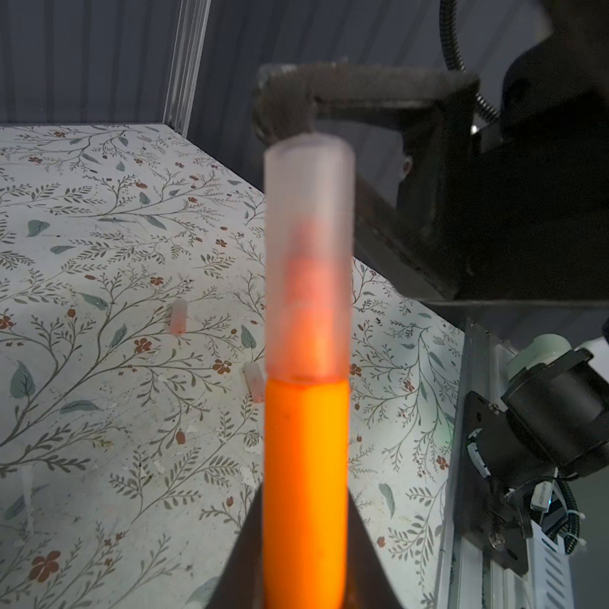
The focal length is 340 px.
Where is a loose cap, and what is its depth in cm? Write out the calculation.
Position in the image: (177, 317)
Edges: (177, 335), (179, 297)
Apparent span = sqrt((179 - 177)**2 + (335 - 297)**2) = 38 px
Physical span ~ 4.2 cm
Distance = focal length * physical span / apparent span = 340 * 4.2 / 38 = 37.6 cm
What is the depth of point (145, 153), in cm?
58.6
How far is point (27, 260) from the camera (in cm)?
33.4
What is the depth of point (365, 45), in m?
0.553
